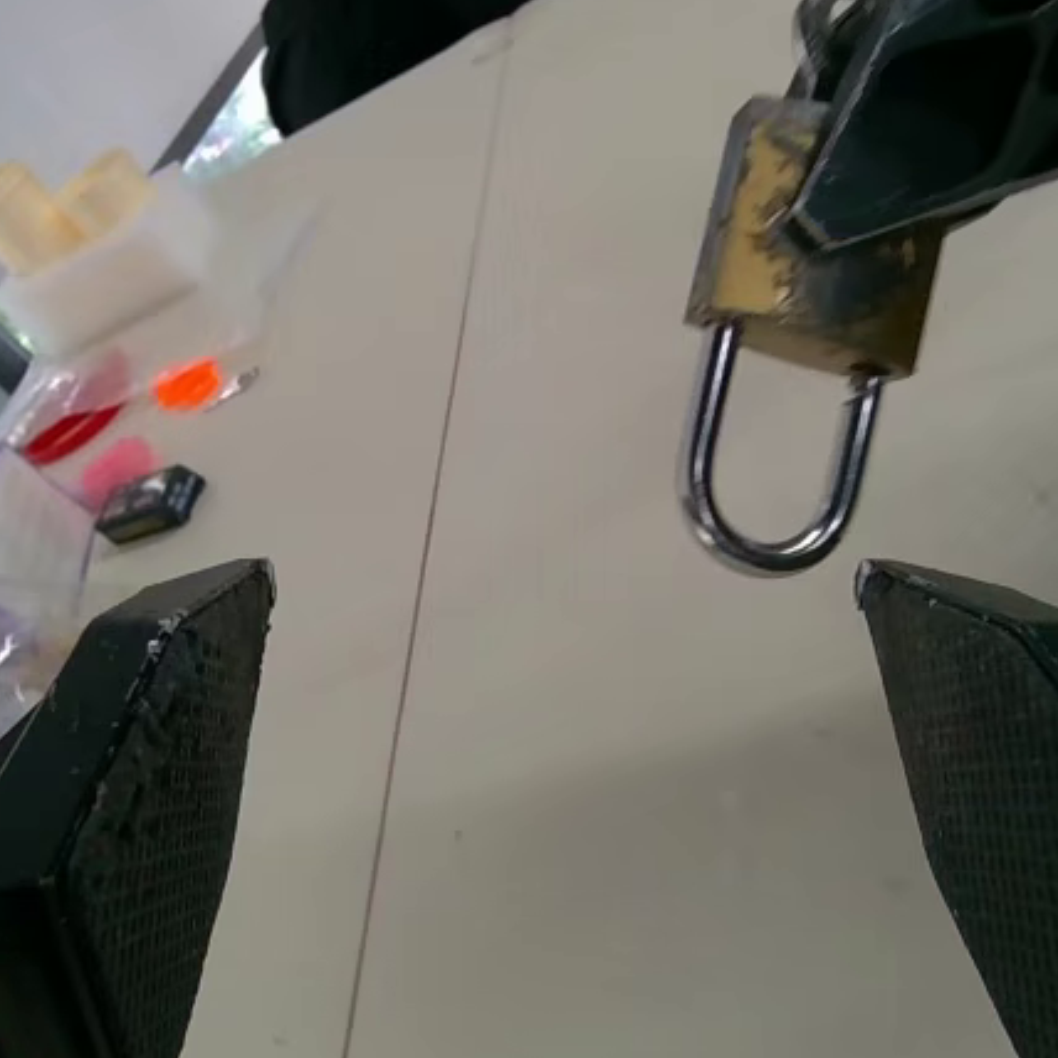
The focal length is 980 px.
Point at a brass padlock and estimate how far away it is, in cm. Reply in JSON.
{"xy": [846, 310], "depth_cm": 9.7}
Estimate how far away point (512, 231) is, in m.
0.43
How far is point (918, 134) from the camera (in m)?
0.09
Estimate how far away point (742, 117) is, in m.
0.10
